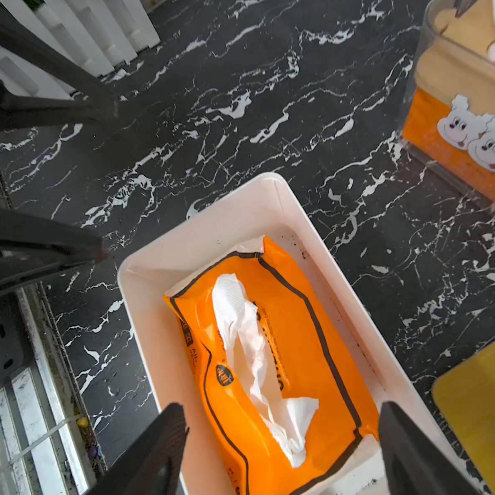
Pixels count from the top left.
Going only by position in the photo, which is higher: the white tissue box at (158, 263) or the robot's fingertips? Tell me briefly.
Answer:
The white tissue box at (158, 263) is higher in the photo.
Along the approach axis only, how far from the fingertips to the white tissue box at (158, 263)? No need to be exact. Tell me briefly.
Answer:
12 cm forward.
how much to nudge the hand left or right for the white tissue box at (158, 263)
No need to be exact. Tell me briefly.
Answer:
Roughly 10 cm left for the white tissue box at (158, 263).
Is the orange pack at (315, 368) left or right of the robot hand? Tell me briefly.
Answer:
Right.
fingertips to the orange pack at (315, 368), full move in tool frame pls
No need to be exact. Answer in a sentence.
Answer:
In the gripper frame, the offset from the fingertips to the orange pack at (315, 368) is 2 cm right, 5 cm down and 6 cm forward.
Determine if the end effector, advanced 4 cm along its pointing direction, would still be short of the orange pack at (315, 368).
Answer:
Yes
